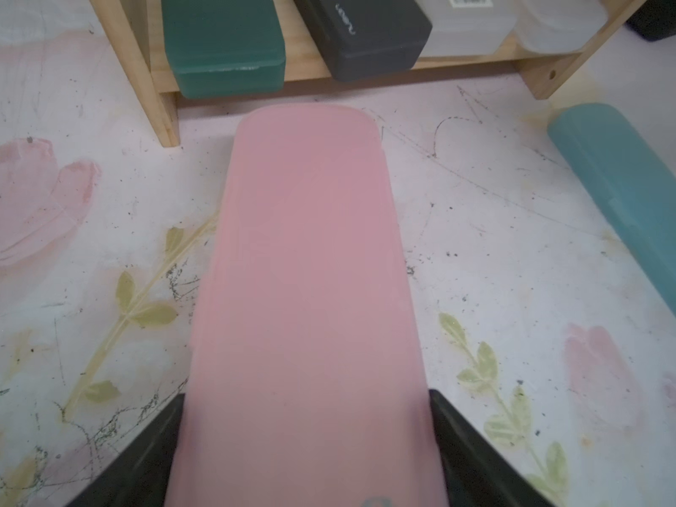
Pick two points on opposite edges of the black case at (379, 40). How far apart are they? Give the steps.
Physical size ≈ 7.5 cm
Opposite edges: (314, 40), (426, 40)
Size in the image = 426 - 314 = 112 px
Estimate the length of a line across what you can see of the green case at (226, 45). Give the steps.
Physical size ≈ 6.7 cm
Opposite edges: (165, 50), (284, 42)
Size in the image = sqrt((284 - 165)^2 + (50 - 42)^2) = 119 px
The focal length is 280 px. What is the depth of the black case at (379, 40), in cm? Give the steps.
Distance from the camera = focal length * physical size / size in the image = 280 * 7.5 / 112 = 18.8 cm
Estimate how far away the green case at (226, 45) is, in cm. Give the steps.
Distance from the camera = focal length * physical size / size in the image = 280 * 6.7 / 119 = 15.8 cm
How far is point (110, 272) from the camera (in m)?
0.199
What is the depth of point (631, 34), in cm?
37.5
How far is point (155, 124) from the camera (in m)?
0.218
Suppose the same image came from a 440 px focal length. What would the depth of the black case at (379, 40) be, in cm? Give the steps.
Distance from the camera = focal length * physical size / size in the image = 440 * 7.5 / 112 = 29.5 cm
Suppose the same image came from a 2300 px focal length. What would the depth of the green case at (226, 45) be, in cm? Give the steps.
Distance from the camera = focal length * physical size / size in the image = 2300 * 6.7 / 119 = 129.5 cm
